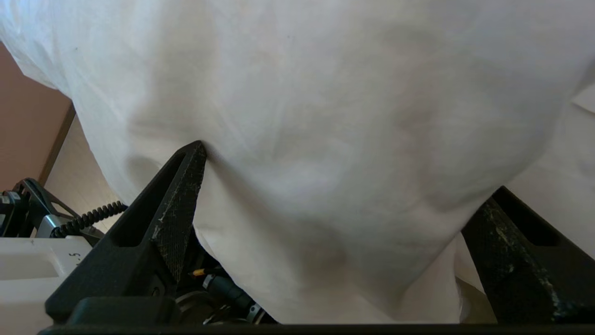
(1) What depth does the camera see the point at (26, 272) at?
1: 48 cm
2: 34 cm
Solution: 2
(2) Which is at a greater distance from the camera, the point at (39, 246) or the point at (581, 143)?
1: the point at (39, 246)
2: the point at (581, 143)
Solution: 1
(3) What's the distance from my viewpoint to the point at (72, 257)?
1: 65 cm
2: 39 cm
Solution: 2
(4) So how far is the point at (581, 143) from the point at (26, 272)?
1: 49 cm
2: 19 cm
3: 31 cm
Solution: 1
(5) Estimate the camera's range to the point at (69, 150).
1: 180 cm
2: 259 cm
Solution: 1
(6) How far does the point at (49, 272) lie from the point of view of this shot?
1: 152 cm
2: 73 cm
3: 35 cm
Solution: 3
